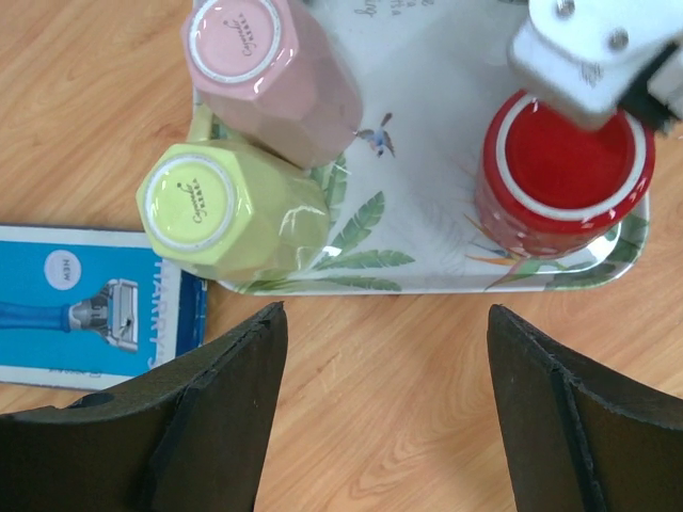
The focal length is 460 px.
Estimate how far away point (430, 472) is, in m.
0.322
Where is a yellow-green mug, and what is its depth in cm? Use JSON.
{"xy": [228, 208], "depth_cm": 22.1}
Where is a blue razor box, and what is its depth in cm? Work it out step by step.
Location: (58, 299)
Edges: (67, 388), (74, 228)
Size in pixels = √((74 - 67)² + (388 - 228)²) = 160 px
True size ≈ 11.3 cm
Depth = focal length × true size / size in pixels = 460 × 11.3 / 160 = 32.5 cm
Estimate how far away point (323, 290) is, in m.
0.315
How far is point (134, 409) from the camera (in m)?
0.065
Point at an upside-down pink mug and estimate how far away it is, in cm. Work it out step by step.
Location: (271, 75)
Edges: (220, 119), (324, 34)
Size in pixels = √((324 - 220)² + (119 - 34)²) = 134 px
True size ≈ 7.1 cm
Depth = focal length × true size / size in pixels = 460 × 7.1 / 134 = 24.4 cm
